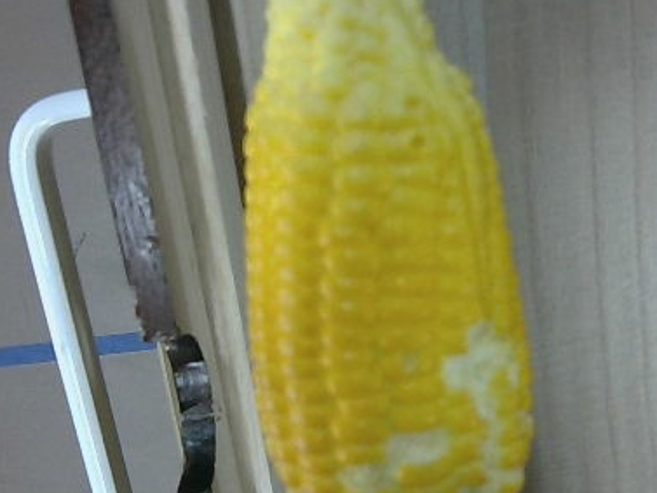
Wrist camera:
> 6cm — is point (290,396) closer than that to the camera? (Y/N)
N.
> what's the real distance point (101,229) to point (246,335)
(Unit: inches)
Roughly 7.0in.
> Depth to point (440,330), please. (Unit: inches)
Point (440,330) sits about 4.5in away.
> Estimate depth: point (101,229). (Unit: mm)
The camera is 377mm from point (101,229).
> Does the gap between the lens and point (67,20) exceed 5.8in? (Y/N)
Y.
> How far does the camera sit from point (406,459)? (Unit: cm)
Maybe 11.5cm.
